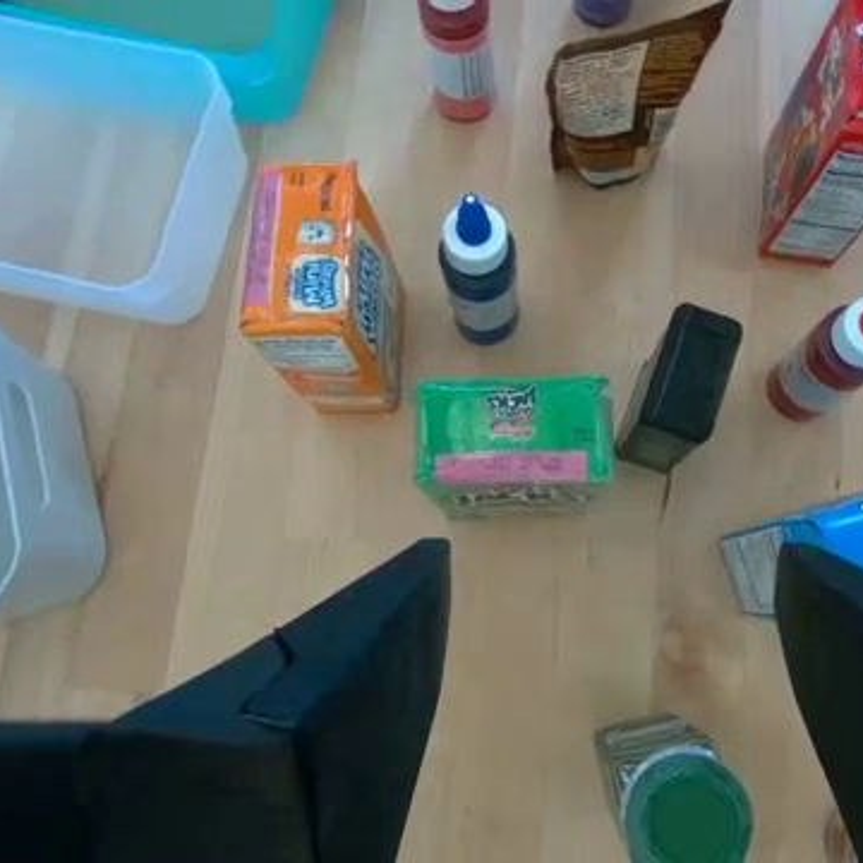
Input: Say which of the green-lidded jar at x=679, y=799 and the green packet is closer to the gripper's fingertips.
Output: The green packet
